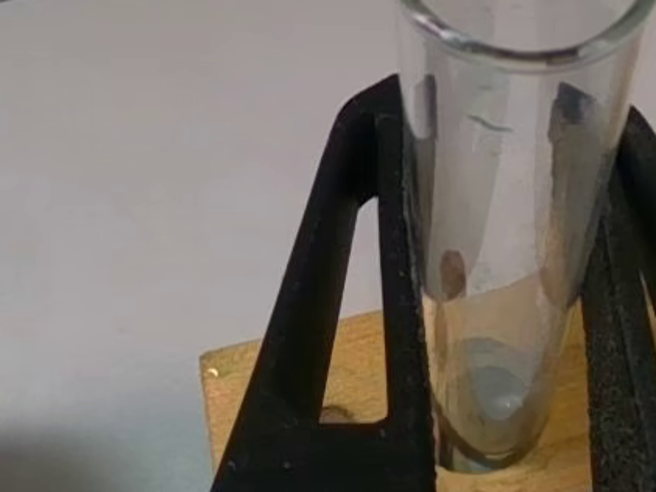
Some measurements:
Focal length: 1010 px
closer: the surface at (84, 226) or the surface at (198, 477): The surface at (198, 477)
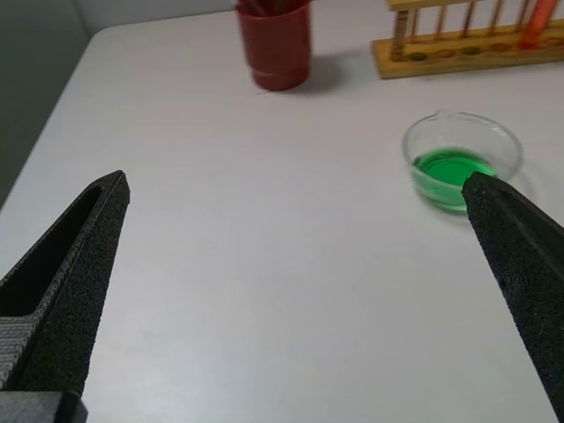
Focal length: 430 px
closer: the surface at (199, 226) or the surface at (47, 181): The surface at (199, 226)
